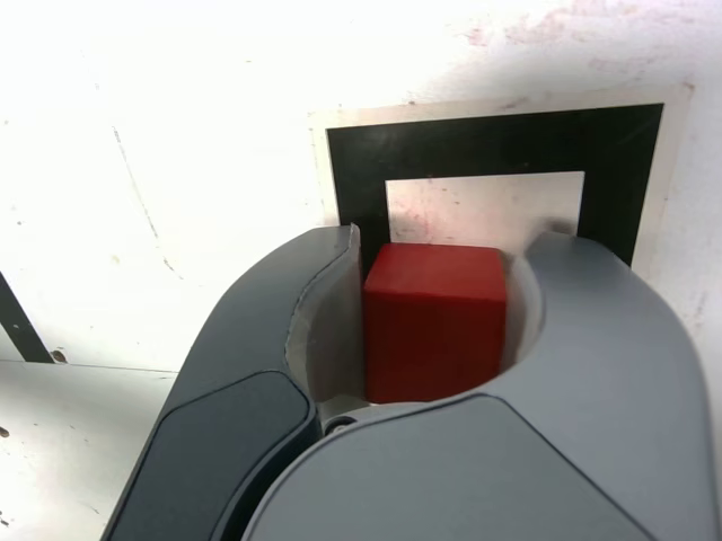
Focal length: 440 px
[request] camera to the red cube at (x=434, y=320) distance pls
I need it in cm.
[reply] 12.4 centimetres
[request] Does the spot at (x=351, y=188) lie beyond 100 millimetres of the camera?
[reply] Yes
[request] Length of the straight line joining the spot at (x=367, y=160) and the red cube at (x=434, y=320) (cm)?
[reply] 5.8 centimetres
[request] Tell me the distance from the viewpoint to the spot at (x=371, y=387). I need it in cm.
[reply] 13.7 centimetres
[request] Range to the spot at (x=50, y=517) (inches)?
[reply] 12.9 inches
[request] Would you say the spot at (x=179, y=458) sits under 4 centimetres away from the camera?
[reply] No
